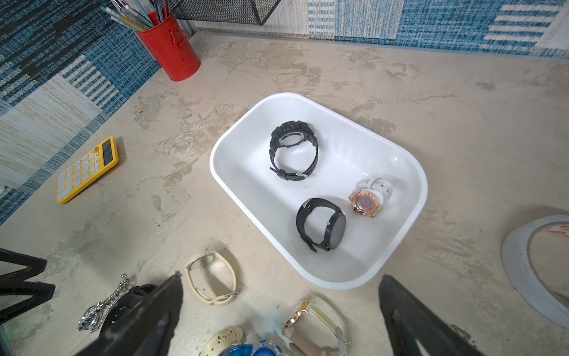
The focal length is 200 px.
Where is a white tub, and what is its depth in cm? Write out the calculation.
Position in the image: (356, 155)
Edge pixels: (252, 107), (392, 252)
Span in the image = sqrt((392 - 252)^2 + (252 - 107)^2) = 202 px
Real span ≈ 25.8 cm
Depth = focal length * real span / span in the image = 200 * 25.8 / 202 = 25.5 cm
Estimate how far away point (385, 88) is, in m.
0.353
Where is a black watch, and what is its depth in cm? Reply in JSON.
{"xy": [291, 129], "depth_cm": 29.5}
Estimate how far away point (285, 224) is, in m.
0.277
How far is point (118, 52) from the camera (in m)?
0.560
